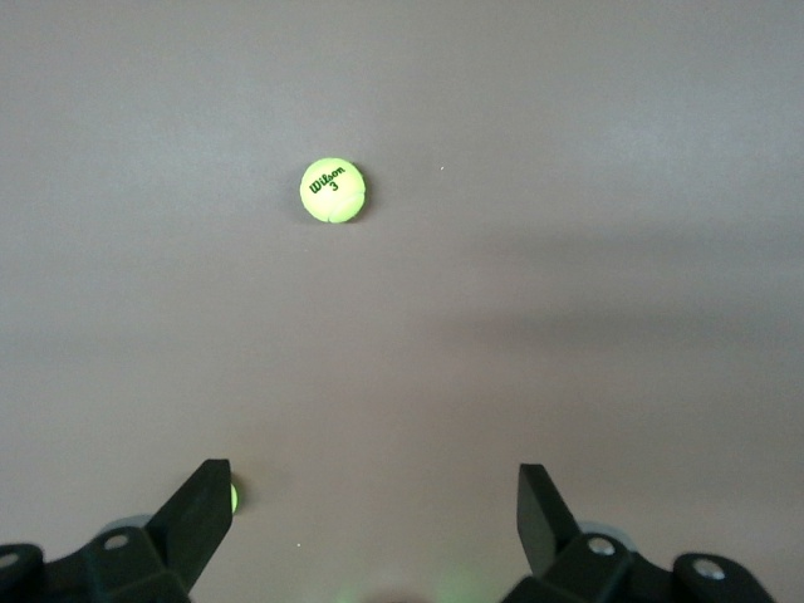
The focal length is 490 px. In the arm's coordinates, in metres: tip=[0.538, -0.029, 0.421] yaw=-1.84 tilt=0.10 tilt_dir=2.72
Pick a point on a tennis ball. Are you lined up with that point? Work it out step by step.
Tennis ball: at (333, 187)
Where the gripper would land: (402, 292)
Error right in the picture: about -0.066 m
Error up in the picture: about 0.120 m
Picture right, in the arm's axes = (cos(yaw), sin(yaw)) = (cos(-1.84), sin(-1.84)) = (-0.266, -0.964)
Picture up, in the arm's axes = (-sin(yaw), cos(yaw)) = (0.964, -0.266)
Move = error right * picture right + error up * picture up = -0.066 * (-0.266, -0.964) + 0.120 * (0.964, -0.266) = (0.133, 0.032) m
Target = tip + move = (0.538, -0.029) + (0.133, 0.032) = (0.671, 0.003) m
Length of the move = sqrt(0.133^2 + 0.032^2) = 0.137 m
Lined up (within 0.02 m)? 0.137 >= 0.02, so no
